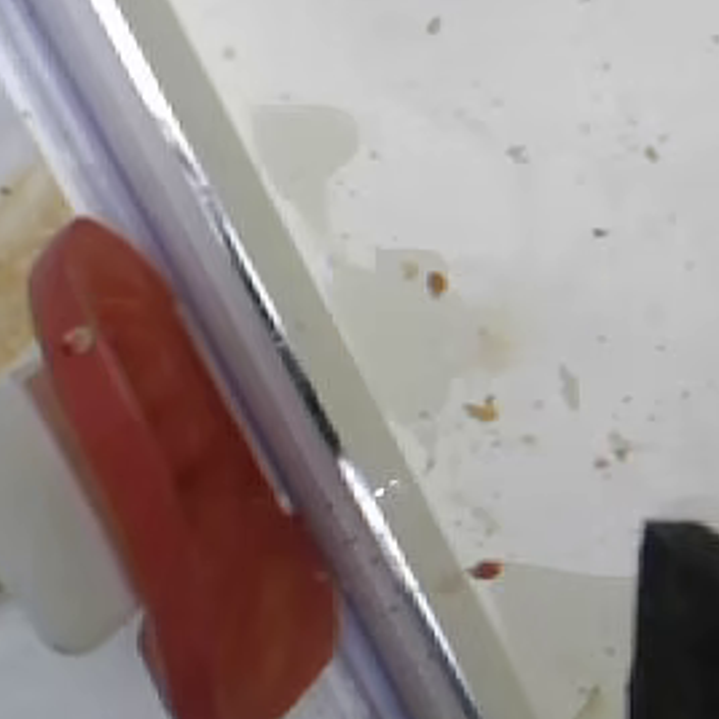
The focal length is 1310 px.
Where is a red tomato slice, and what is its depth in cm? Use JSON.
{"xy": [232, 586], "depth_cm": 20.6}
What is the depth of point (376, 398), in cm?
24.1
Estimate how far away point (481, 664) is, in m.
0.247
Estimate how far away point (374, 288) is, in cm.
23.9
